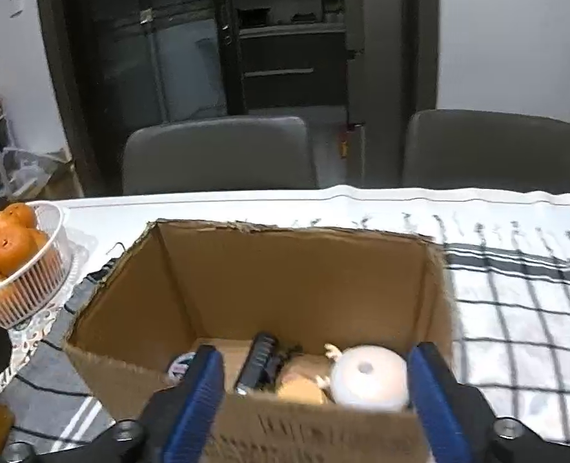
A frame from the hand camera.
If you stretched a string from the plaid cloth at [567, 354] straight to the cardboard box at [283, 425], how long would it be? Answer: roughly 32.4 centimetres
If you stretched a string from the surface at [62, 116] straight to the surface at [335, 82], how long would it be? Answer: roughly 226.9 centimetres
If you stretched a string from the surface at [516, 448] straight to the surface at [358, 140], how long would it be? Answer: roughly 173.4 centimetres
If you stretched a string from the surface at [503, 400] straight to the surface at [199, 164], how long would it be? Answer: roughly 60.1 centimetres
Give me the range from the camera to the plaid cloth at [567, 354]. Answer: roughly 32.4 centimetres
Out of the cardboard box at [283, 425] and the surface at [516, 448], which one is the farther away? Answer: the cardboard box at [283, 425]
